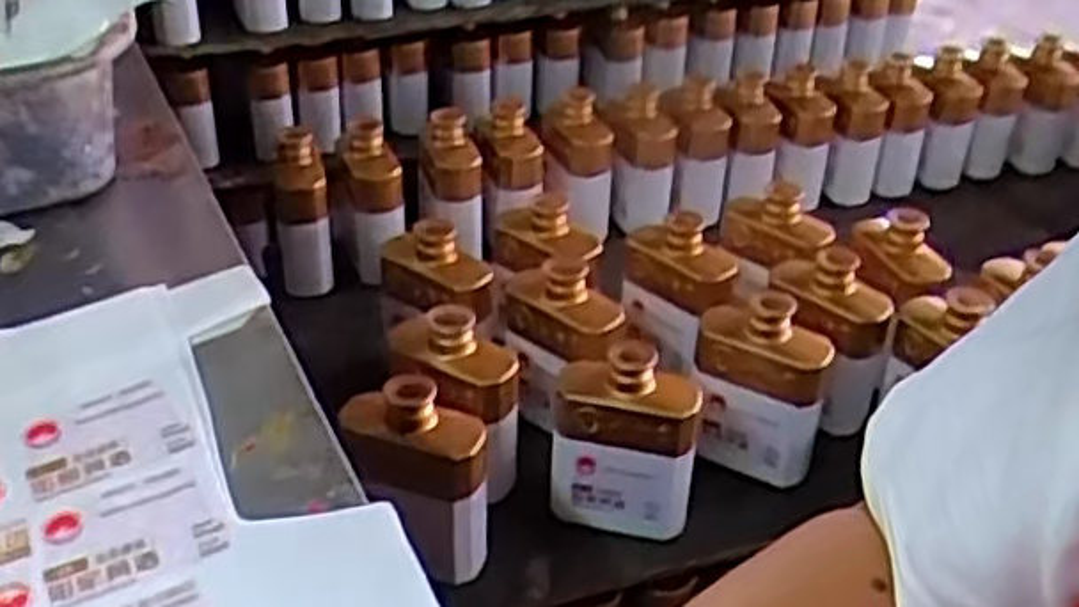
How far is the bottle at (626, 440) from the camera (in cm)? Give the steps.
Endpoints: (626, 339), (627, 536)
Physical size: about 15.9 cm
Apparent size = sqrt((627 - 626)^2 + (536 - 339)^2) = 197 px
Focal length: about 1150 px
Distance from the camera = focal length * physical size / apparent size = 1150 * 15.9 / 197 = 92.8 cm
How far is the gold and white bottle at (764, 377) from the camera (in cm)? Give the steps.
Endpoints: (767, 289), (767, 484)
Physical size: about 16.9 cm
Apparent size = 484 - 289 = 195 px
Distance from the camera = focal length * physical size / apparent size = 1150 * 16.9 / 195 = 99.7 cm
